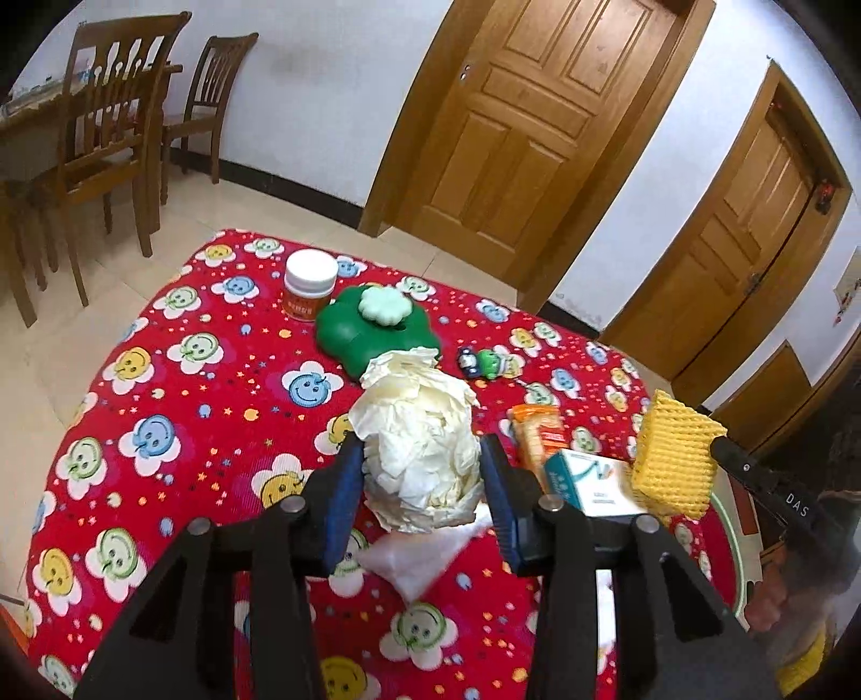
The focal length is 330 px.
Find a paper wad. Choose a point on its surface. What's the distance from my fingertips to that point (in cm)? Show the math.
Where the fingertips would meet: at (426, 442), depth ≈ 13.1 cm
Paper wad: at (410, 417), depth ≈ 10.9 cm
Ahead = object depth - fingertip depth = 10.9 - 13.1 = -2.2 cm
Right of the fingertips ≈ -0.5 cm
Down from the fingertips ≈ -1.5 cm
Distance = √(ahead² + right² + down²) = √((-2.2)² + (-0.5)² + (-1.5)²) = 2.7 cm
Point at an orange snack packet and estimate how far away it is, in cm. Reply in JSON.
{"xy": [539, 431], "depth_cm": 22.8}
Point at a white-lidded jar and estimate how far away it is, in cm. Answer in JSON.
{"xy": [309, 271], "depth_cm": 22.4}
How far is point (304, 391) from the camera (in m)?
0.202
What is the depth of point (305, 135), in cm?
127.2
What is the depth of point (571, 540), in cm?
6.1
